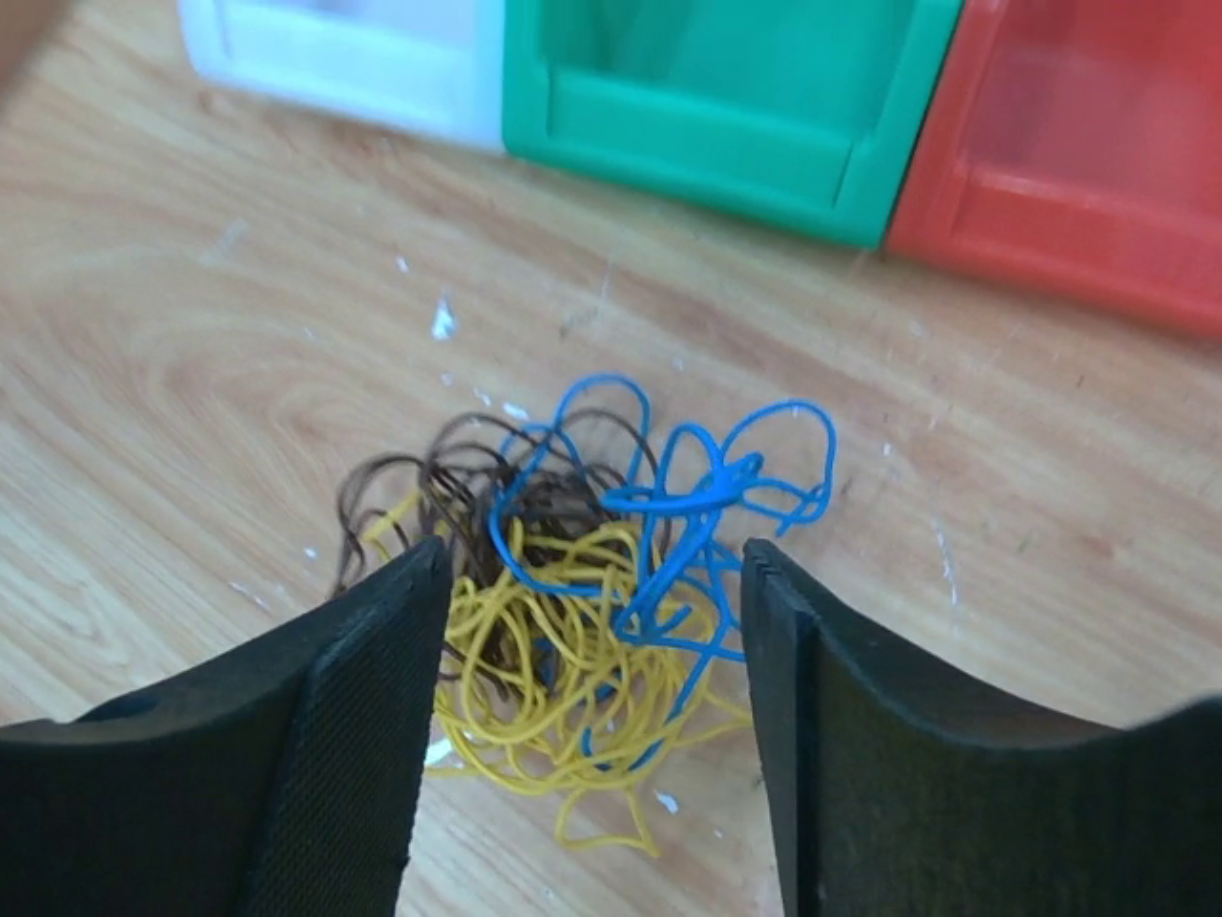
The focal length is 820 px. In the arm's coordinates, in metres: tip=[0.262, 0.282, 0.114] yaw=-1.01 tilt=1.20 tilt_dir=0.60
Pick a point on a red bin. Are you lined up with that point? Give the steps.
Red bin: at (1180, 167)
Going straight down, the gripper lands at: (637, 611)
Offset right in the picture: about 0.172 m
Offset up in the picture: about 0.140 m
Picture right, in the arm's axes = (cos(yaw), sin(yaw)) = (cos(-1.01), sin(-1.01)) = (0.532, -0.847)
Picture up, in the arm's axes = (-sin(yaw), cos(yaw)) = (0.847, 0.532)
Move = offset right * picture right + offset up * picture up = 0.172 * (0.532, -0.847) + 0.140 * (0.847, 0.532) = (0.210, -0.071) m
Goal = tip + move = (0.262, 0.282) + (0.210, -0.071) = (0.472, 0.211) m
Length of the move = sqrt(0.210^2 + (-0.071)^2) = 0.222 m
Lined up (within 0.02 m)? 0.222 >= 0.02, so no
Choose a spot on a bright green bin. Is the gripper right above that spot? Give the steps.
Bright green bin: at (690, 113)
Going straight down, the gripper lands at: (637, 611)
Offset right in the picture: about 0.018 m
Offset up in the picture: about 0.138 m
Picture right, in the arm's axes = (cos(yaw), sin(yaw)) = (cos(-1.01), sin(-1.01)) = (0.532, -0.847)
Picture up, in the arm's axes = (-sin(yaw), cos(yaw)) = (0.847, 0.532)
Move = offset right * picture right + offset up * picture up = 0.018 * (0.532, -0.847) + 0.138 * (0.847, 0.532) = (0.126, 0.058) m
Goal = tip + move = (0.262, 0.282) + (0.126, 0.058) = (0.388, 0.340) m
Length of the move = sqrt(0.126^2 + 0.058^2) = 0.139 m
Lined up (within 0.02 m)? 0.139 >= 0.02, so no
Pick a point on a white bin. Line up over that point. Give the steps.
White bin: at (386, 62)
Going straight down, the gripper lands at: (637, 611)
Offset right in the picture: about -0.076 m
Offset up in the picture: about 0.172 m
Picture right, in the arm's axes = (cos(yaw), sin(yaw)) = (cos(-1.01), sin(-1.01)) = (0.532, -0.847)
Picture up, in the arm's axes = (-sin(yaw), cos(yaw)) = (0.847, 0.532)
Move = offset right * picture right + offset up * picture up = -0.076 * (0.532, -0.847) + 0.172 * (0.847, 0.532) = (0.105, 0.156) m
Goal = tip + move = (0.262, 0.282) + (0.105, 0.156) = (0.367, 0.438) m
Length of the move = sqrt(0.105^2 + 0.156^2) = 0.188 m
Lined up to begin with (within 0.02 m)? 0.188 >= 0.02, so no
